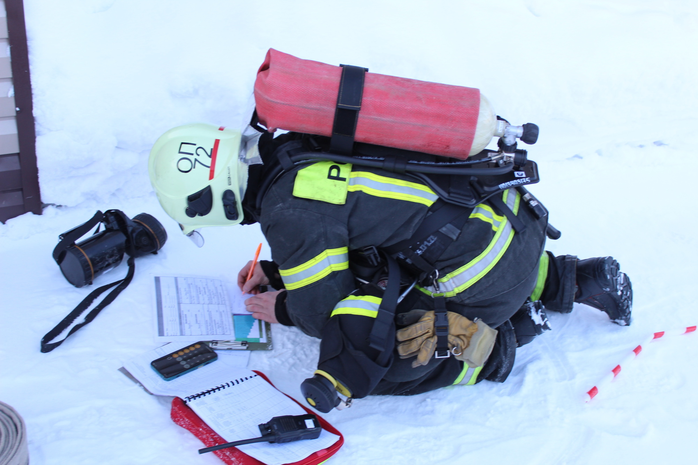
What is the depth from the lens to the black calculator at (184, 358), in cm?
208.0
